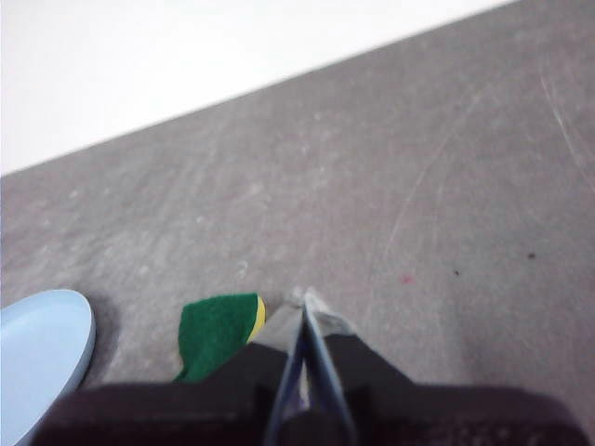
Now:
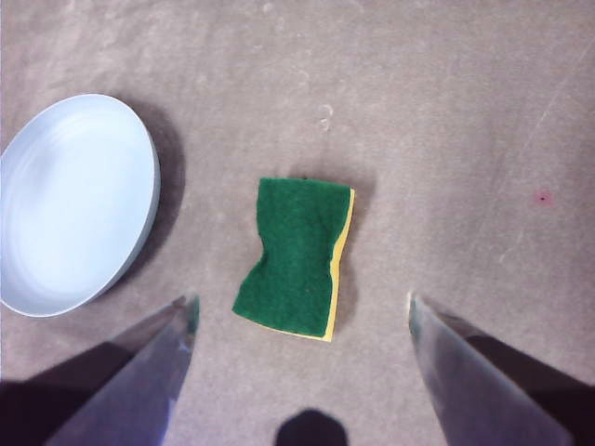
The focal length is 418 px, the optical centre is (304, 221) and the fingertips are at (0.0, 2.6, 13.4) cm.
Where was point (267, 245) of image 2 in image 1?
[187, 359]
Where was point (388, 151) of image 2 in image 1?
[290, 279]
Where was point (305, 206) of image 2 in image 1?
[220, 313]
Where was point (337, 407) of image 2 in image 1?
out of view
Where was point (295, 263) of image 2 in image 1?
[210, 358]
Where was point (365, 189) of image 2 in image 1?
[275, 307]
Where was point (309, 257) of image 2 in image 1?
[223, 351]
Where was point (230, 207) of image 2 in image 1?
[157, 353]
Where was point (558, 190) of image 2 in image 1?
[415, 272]
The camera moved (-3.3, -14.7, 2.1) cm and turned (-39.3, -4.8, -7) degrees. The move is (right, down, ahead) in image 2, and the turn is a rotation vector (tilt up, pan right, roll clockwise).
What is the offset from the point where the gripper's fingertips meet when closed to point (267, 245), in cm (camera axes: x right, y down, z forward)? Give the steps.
Match in image 1: (187, 359)
Lens distortion: small
Corrected for the turn = (187, 359) rotated by (39.3, 4.8, 7) degrees = (225, 47)
Parallax in y = 47 - 245 = -198 px
Pixels from centre = 47 - 221 = -174 px
Depth = (focal length * move down - pixels from centre * move ahead) / parallax = (418 * (-14.7) - (-174) * 2.1) / (-198) = (-6144.6 - (-365.4)) / (-198) = -5779.2 / (-198) = 29.2 cm
Right of the camera = (x - centre x) * depth / focal length = (267 - 304) * 29.2 / 418 = -2.6 cm
Down from the camera = (y - centre y) * depth / focal length = (245 - 221) * 29.2 / 418 = 1.7 cm
Offset = (right, down, depth) - fingertips = (-2.6, 1.7, 29.2) - (0.0, 2.6, 13.4) = (-2.6, -0.9, 15.8) cm
Between the fingers? no
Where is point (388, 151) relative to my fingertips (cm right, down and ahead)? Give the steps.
Match in image 1: (290, 279)
Lens distortion: small
Corrected for the turn = (290, 279) rotated by (39.3, 4.8, 7) degrees = (339, -34)
Parallax in y = -34 - 151 = -185 px
Pixels from centre = -34 - 221 = -255 px
Depth = (focal length * move down - pixels from centre * move ahead) / parallax = (418 * (-14.7) - (-255) * 2.1) / (-185) = (-6144.6 - (-535.5)) / (-185) = -5609.1 / (-185) = 30.3 cm
Right of the camera = (x - centre x) * depth / focal length = (388 - 304) * 30.3 / 418 = 6.1 cm
Down from the camera = (y - centre y) * depth / focal length = (151 - 221) * 30.3 / 418 = -5.1 cm
Offset = (right, down, depth) - fingertips = (6.1, -5.1, 30.3) - (0.0, 2.6, 13.4) = (6.1, -7.7, 16.9) cm
Between the fingers? no
